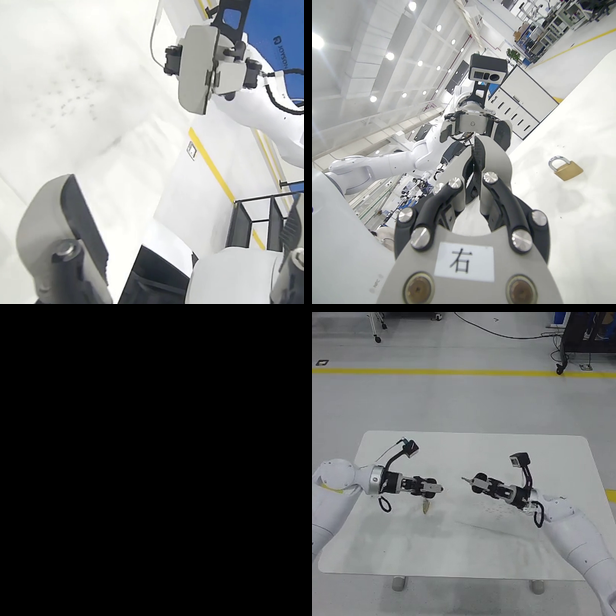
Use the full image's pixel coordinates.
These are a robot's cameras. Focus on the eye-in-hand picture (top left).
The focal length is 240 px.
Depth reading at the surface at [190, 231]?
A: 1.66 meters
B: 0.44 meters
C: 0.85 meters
A
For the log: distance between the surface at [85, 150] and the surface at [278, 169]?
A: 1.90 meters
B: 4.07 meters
B
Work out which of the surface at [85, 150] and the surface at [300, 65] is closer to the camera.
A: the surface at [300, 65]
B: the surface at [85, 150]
B
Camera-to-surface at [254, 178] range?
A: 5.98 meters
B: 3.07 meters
B
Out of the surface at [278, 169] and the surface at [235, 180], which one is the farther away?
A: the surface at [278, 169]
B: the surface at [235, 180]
A
